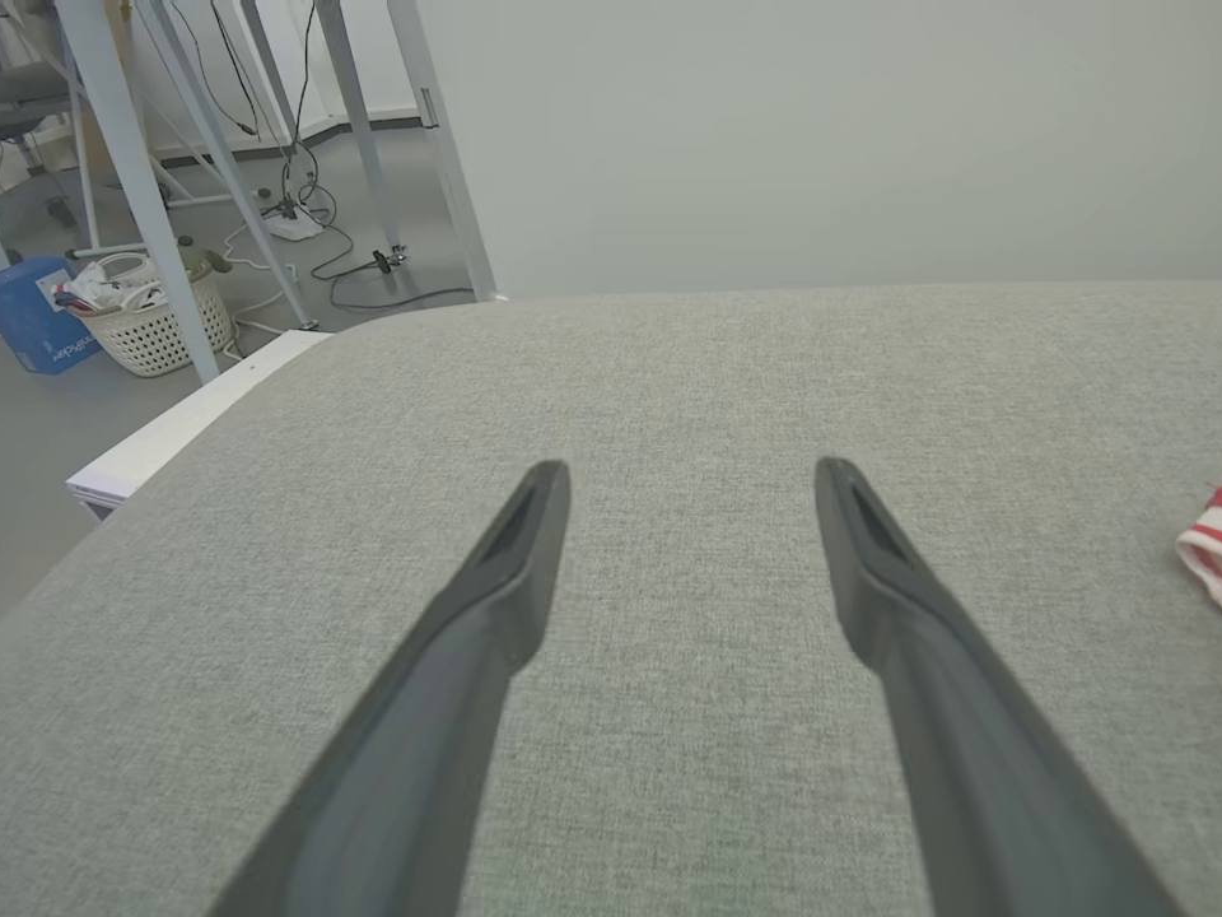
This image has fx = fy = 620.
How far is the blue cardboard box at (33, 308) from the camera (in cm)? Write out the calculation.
Actual span ≈ 22.8 cm
Endpoints: (12, 264), (64, 372)
Span in the image = √((64 - 12)² + (372 - 264)²) = 120 px
Distance = focal length · actual span / span in the image = 620 · 22.8 / 120 = 117.8 cm
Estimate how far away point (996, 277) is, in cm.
58.9
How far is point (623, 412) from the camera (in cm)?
29.1
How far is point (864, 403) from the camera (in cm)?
27.6
